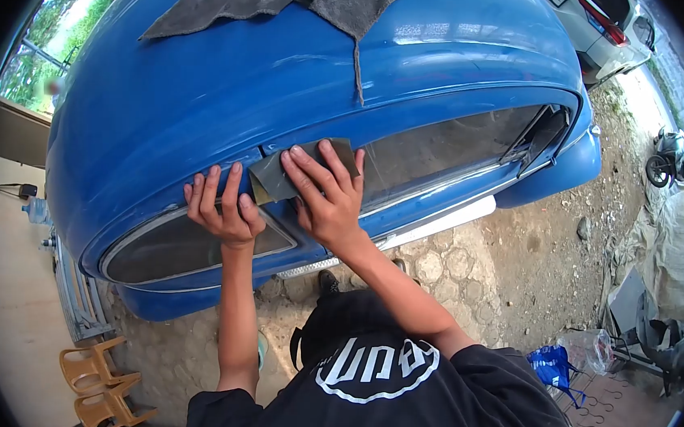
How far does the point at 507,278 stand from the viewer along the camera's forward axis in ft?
4.70

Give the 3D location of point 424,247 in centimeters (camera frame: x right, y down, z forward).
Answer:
(50.2, 20.5, 143.9)

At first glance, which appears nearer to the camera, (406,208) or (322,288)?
(406,208)

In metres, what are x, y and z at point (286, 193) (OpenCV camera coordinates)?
(-0.065, -0.024, 0.286)

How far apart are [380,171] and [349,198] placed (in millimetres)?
1505

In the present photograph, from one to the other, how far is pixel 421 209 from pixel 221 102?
0.54 m

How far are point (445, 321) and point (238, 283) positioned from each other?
32.4 cm

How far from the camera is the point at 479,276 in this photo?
54.74 inches

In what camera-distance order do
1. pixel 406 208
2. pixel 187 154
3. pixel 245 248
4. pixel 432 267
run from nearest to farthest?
1. pixel 187 154
2. pixel 245 248
3. pixel 406 208
4. pixel 432 267

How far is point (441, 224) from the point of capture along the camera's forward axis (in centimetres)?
126.0

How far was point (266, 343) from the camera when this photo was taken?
1.38 metres

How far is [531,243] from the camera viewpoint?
4.695ft

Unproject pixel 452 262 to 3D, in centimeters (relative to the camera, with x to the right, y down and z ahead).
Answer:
(68.9, 29.9, 141.8)

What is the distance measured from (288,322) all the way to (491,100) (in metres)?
1.51

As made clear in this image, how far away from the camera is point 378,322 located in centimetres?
43.9

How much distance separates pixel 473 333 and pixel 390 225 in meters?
1.27

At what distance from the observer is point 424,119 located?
27.1 cm

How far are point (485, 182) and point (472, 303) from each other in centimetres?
107.2

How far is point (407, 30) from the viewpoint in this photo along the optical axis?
0.684ft

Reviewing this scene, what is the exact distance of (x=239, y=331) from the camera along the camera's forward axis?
12.88 inches

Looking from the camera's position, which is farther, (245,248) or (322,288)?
(322,288)

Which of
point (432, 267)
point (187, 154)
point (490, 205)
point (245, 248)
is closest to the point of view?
point (187, 154)
